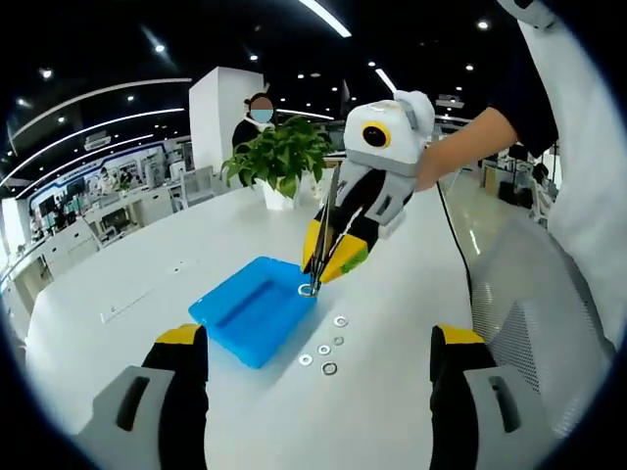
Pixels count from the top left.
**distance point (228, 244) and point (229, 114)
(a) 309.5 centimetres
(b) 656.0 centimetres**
(a)

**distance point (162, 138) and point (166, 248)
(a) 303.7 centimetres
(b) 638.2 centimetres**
(b)

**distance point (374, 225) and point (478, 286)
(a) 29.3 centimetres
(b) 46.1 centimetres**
(a)

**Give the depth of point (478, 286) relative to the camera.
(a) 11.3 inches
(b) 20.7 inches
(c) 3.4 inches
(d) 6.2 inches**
(a)

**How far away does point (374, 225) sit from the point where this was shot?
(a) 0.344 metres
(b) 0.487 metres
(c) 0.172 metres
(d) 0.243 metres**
(c)

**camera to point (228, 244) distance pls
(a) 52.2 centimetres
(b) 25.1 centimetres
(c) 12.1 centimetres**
(a)

